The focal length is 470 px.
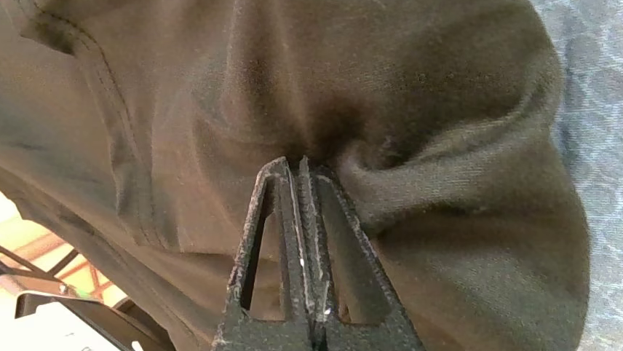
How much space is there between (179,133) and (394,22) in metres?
0.082

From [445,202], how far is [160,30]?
104 millimetres

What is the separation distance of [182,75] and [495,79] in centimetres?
9.3

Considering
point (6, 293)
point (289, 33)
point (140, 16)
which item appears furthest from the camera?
point (6, 293)

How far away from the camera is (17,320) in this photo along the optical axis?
43.2 centimetres

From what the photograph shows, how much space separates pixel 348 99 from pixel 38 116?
178 mm

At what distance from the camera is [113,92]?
17.5 centimetres

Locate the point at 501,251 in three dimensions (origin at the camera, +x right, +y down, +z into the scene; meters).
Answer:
(0.042, 0.017, 0.111)

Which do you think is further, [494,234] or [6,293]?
[6,293]

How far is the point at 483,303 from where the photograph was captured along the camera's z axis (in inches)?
4.31

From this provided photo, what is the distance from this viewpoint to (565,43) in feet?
0.368

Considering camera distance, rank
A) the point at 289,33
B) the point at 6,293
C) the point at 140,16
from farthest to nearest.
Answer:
the point at 6,293 > the point at 140,16 > the point at 289,33

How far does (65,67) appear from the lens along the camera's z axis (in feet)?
0.621

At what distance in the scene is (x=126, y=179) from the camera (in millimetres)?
192

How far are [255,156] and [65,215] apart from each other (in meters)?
0.182

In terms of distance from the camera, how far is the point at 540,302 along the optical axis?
0.111m

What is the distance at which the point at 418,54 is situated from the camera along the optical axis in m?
0.102

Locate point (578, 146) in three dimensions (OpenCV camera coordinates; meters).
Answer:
(0.061, -0.007, 0.116)

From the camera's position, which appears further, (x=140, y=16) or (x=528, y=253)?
(x=140, y=16)

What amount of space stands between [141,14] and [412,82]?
96mm

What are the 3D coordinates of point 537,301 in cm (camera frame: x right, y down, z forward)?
(5.0, 2.8, 11.1)

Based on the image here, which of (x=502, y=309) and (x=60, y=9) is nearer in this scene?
(x=502, y=309)

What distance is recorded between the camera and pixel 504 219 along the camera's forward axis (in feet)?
0.355
